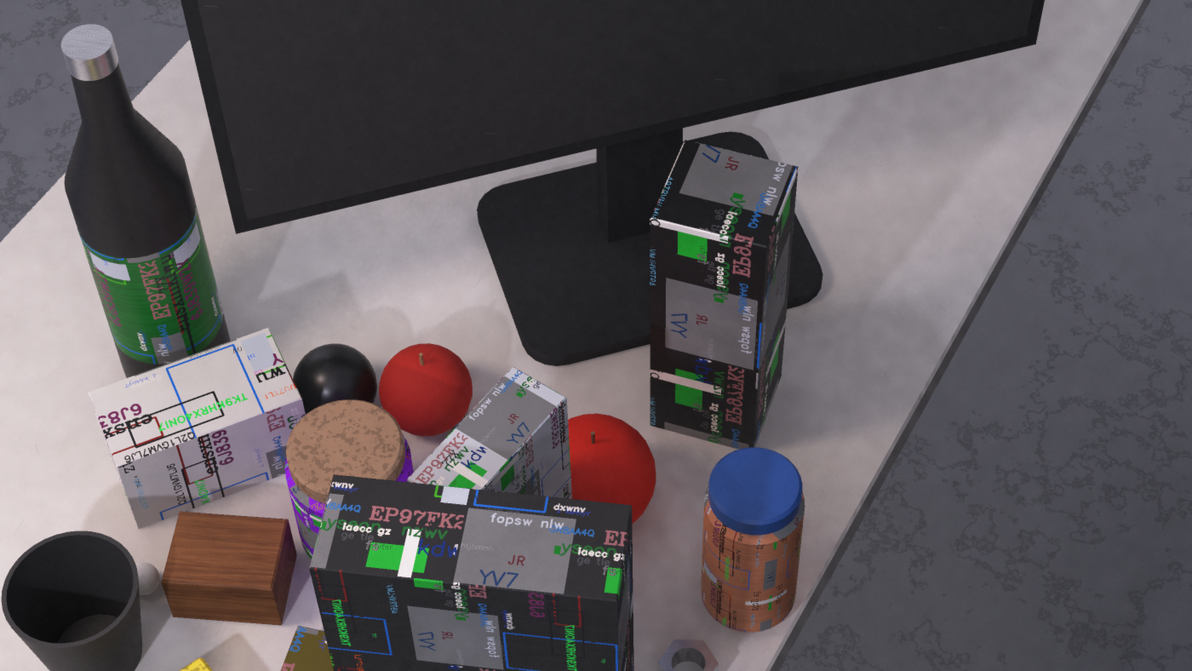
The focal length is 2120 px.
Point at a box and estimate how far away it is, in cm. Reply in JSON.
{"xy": [199, 426], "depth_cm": 134.8}
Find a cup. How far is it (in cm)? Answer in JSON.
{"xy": [77, 603], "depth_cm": 133.3}
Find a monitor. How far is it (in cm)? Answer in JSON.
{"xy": [540, 96], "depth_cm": 136.9}
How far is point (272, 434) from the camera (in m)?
1.38
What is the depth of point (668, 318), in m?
1.33
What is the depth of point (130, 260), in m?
1.34
